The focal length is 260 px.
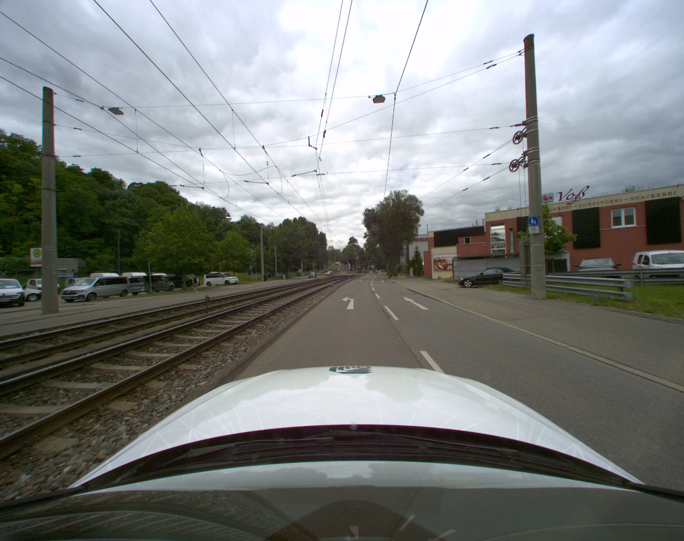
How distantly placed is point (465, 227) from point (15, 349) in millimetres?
39933

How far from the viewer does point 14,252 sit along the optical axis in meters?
53.4

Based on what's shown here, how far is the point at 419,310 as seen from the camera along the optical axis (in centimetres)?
937

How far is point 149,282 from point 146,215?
7238 cm

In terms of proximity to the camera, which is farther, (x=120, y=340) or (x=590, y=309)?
(x=590, y=309)

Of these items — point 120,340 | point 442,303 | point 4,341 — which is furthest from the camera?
point 442,303

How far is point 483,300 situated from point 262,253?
44924mm

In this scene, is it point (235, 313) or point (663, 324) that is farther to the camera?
point (235, 313)

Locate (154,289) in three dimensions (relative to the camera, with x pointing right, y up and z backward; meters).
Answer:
(-20.89, -2.19, -27.74)

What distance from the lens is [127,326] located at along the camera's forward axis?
26.0 feet

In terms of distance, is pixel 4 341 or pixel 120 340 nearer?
pixel 120 340

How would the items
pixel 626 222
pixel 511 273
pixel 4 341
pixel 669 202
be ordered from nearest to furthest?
pixel 4 341 → pixel 511 273 → pixel 669 202 → pixel 626 222

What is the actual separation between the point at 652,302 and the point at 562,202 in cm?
1944

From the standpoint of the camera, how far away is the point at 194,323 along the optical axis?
7.18 m

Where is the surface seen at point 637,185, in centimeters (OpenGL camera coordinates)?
(2429, 687, -2138)

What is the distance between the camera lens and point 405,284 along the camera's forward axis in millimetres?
25886

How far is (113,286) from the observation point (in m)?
22.8

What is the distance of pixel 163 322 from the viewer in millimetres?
8317

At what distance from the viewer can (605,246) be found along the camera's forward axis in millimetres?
21893

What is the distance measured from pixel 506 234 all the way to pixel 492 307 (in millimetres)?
20413

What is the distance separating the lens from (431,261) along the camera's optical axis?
121ft

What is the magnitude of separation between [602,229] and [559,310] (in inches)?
828

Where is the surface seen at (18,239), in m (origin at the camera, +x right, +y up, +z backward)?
(-69.37, 6.19, -54.07)
